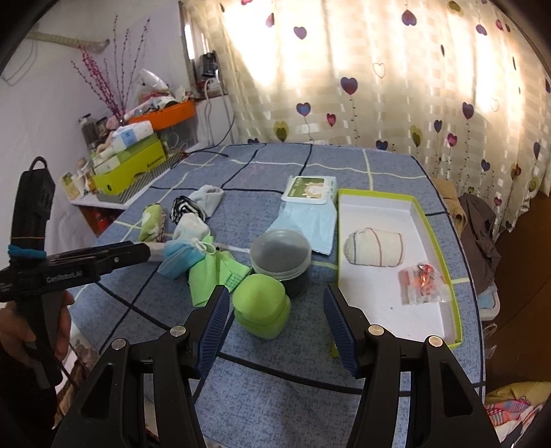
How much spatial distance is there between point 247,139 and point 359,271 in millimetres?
618

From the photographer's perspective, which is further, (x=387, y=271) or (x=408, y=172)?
(x=408, y=172)

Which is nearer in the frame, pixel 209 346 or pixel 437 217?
pixel 209 346

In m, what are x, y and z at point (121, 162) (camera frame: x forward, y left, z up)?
(0.535, 0.506, 0.235)

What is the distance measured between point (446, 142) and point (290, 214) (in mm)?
700

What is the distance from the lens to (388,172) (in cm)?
47.2

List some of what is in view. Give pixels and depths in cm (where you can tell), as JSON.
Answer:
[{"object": "wet wipes pack", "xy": [307, 224], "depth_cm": 27.5}, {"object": "green rounded container", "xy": [262, 307], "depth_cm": 18.8}, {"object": "clear lid", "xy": [281, 252]}, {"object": "green-rimmed box", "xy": [375, 198], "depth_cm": 35.8}, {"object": "crinkled clear wrapper", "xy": [424, 283]}]

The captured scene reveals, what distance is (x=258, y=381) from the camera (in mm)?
181

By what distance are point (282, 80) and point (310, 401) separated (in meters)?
0.768

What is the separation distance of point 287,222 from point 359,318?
208mm

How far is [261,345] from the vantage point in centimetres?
21.3

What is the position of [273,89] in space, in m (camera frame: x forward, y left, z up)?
(0.581, 0.005, 0.477)

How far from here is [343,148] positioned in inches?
23.35

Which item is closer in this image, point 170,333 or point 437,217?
point 170,333

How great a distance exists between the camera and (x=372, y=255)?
248 millimetres

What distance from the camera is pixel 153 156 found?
671 mm

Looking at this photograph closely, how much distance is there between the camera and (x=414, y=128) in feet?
1.766

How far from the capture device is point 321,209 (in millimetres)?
275
